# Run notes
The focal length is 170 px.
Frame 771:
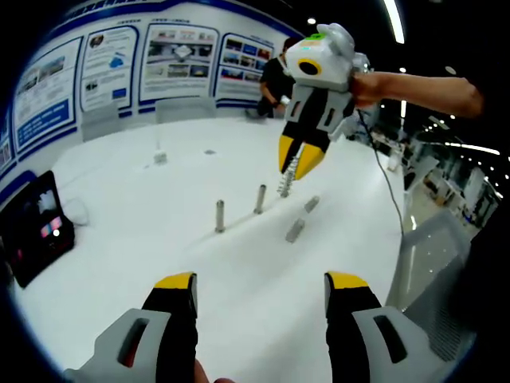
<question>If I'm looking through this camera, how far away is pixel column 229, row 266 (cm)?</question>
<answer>21.6cm.</answer>
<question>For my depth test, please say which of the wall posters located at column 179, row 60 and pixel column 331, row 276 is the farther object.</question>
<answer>The wall posters located at column 179, row 60.</answer>
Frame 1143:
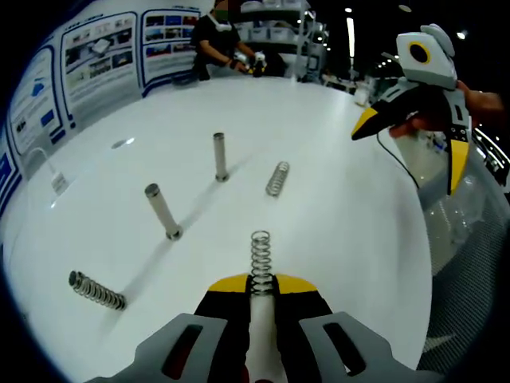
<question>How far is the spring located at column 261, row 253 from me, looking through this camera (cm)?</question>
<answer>13.5cm.</answer>
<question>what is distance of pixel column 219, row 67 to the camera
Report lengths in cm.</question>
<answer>108.7cm.</answer>
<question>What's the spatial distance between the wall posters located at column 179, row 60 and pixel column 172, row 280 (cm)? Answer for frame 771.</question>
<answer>225.5cm.</answer>
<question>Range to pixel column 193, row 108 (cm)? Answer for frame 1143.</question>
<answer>41.7cm.</answer>
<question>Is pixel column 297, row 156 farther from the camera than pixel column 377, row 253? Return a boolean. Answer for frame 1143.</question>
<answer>True</answer>
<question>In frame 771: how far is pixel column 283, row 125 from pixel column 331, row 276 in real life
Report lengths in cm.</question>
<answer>127.1cm.</answer>
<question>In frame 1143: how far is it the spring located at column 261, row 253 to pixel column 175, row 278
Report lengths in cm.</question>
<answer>7.4cm.</answer>
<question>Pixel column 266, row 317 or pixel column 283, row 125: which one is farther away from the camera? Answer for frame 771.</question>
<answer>Pixel column 283, row 125.</answer>
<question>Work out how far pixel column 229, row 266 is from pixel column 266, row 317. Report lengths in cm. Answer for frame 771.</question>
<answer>8.7cm.</answer>
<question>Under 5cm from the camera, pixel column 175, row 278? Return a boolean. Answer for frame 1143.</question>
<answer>False</answer>
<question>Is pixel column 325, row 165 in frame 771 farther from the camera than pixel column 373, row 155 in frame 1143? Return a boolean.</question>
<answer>True</answer>
